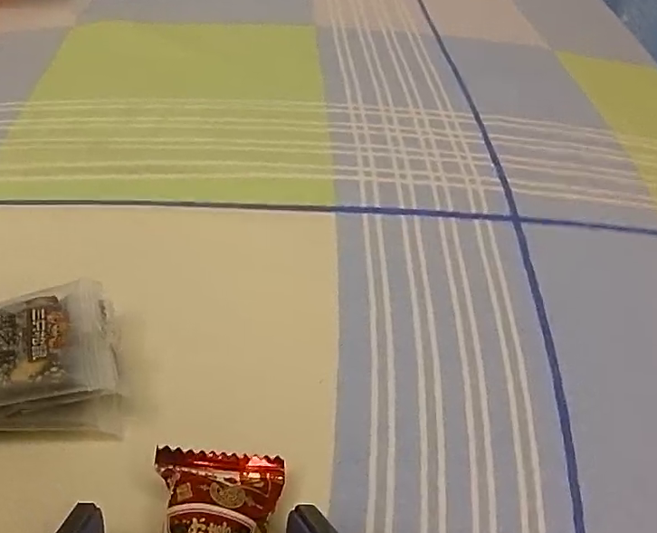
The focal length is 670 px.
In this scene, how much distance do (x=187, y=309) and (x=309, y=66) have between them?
18.1cm

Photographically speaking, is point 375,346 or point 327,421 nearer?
point 327,421

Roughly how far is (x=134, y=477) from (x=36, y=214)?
0.13m

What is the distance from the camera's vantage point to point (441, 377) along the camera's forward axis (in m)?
0.21

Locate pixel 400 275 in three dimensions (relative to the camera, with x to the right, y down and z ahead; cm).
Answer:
(2.5, 0.3, 24.0)

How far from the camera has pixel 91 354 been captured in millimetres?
179

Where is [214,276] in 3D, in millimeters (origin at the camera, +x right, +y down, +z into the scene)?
(-39, 3, 231)

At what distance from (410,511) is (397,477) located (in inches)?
0.43

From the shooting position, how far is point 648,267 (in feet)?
0.84

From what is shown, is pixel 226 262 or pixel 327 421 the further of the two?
pixel 226 262

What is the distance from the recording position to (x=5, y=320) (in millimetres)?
182

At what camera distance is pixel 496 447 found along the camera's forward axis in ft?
0.63

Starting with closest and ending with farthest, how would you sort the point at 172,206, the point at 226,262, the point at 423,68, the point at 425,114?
1. the point at 226,262
2. the point at 172,206
3. the point at 425,114
4. the point at 423,68

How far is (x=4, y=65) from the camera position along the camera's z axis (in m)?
0.34

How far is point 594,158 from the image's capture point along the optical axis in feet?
1.02

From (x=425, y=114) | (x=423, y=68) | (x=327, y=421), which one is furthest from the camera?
(x=423, y=68)

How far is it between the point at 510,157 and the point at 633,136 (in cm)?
8.8

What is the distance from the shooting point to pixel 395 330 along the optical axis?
0.724 feet

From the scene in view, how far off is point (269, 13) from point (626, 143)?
222 millimetres

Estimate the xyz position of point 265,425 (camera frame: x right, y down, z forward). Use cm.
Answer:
(-1.7, 4.5, 19.0)

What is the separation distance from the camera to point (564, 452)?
0.627 feet

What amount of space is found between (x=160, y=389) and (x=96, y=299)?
3.4cm

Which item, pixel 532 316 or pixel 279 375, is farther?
pixel 532 316
